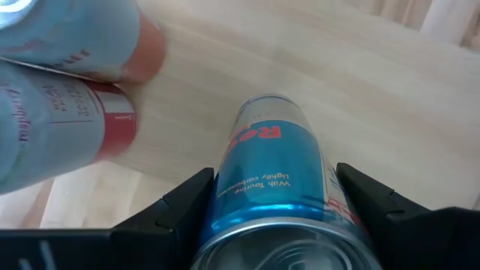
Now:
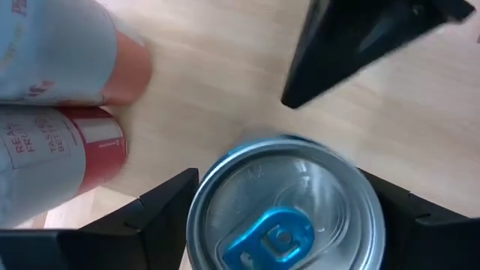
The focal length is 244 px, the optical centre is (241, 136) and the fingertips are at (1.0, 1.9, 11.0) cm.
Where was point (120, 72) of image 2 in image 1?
[139, 51]
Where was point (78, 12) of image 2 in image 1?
out of view
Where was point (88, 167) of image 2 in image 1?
[106, 134]
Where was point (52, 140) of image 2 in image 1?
[80, 105]
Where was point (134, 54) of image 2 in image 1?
[152, 36]
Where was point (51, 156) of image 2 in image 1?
[78, 118]
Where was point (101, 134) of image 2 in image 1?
[117, 107]
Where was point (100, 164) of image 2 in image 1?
[115, 135]
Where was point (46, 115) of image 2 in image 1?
[73, 83]
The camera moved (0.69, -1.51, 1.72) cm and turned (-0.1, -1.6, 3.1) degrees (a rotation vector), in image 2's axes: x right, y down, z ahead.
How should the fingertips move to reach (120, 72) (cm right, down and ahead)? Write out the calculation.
Match in image 1: (139, 51)
Lens distortion: small
Without the rotation = (139, 51) rotated by (0.1, 1.6, -3.1) degrees = (142, 57)
Shift in x = 142 - 120 = 22 px
Pixels from centre = 142 - 241 = -99 px
Depth = (focal length * move right - pixels from centre * move ahead) / shift = (244 * 0.69 - (-99) * 1.72) / 22 = (168.36 - (-170.28)) / 22 = 338.64 / 22 = 15.4 cm
Right of the camera = (x - centre x) * depth / focal length = (120 - 241) * 15.4 / 244 = -7.6 cm
Down from the camera = (y - centre y) * depth / focal length = (72 - 136) * 15.4 / 244 = -4.0 cm
Offset = (right, down, depth) - fingertips = (-7.6, -4.0, 15.4) - (1.0, 1.9, 11.0) = (-8.6, -5.9, 4.4) cm
If I closed now, would that point be between the fingertips? no
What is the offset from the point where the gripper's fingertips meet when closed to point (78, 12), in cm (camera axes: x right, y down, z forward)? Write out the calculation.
Match in image 1: out of view, so can't triangulate
Depth by eye ~ 10.5 cm
Right of the camera = (x - centre x) * depth / focal length = (78 - 241) * 10.5 / 244 = -7.0 cm
Down from the camera = (y - centre y) * depth / focal length = (12 - 136) * 10.5 / 244 = -5.3 cm
Offset = (right, down, depth) - fingertips = (-7.0, -5.3, 10.5) - (1.0, 1.9, 11.0) = (-8.0, -7.2, -0.5) cm
If I closed now, would that point be between the fingertips? no
